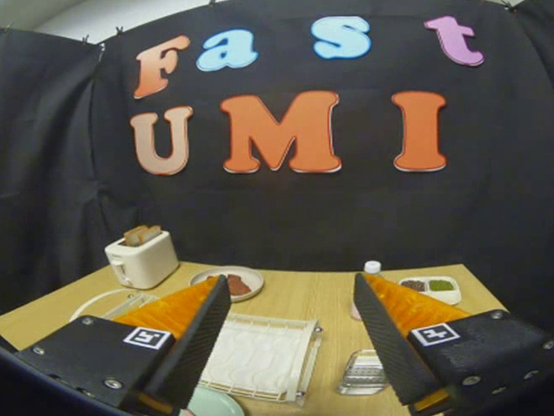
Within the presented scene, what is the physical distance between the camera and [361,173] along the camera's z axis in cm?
78.8

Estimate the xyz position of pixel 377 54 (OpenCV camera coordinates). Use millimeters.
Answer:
(312, -535, 681)

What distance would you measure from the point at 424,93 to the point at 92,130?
4.422ft

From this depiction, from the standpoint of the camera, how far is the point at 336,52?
714 millimetres

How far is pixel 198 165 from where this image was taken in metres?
0.928

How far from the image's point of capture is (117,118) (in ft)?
3.247

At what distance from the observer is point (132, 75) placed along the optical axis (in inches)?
36.35

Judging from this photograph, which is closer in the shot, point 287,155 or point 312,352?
point 312,352

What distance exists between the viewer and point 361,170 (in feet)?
2.576

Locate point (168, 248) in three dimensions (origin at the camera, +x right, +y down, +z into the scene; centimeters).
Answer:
(-33.2, 14.5, 79.4)

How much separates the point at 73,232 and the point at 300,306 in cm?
105.0

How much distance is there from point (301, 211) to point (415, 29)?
2.621ft

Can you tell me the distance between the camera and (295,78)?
2.519ft

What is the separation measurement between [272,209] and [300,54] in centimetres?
58.5

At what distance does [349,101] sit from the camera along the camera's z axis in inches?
29.23

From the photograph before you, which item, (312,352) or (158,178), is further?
(158,178)

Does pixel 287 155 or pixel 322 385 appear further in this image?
pixel 287 155

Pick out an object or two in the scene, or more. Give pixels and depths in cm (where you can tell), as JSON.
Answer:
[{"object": "small clear basket", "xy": [364, 373]}, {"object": "white bottle", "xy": [372, 268], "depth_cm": 48.3}, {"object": "pale green plate", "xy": [217, 411]}, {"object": "white toaster", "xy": [143, 258], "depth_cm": 66.6}, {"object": "small divided white tray", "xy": [431, 287], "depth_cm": 61.2}, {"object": "wooden table", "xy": [318, 300], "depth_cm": 66.5}]
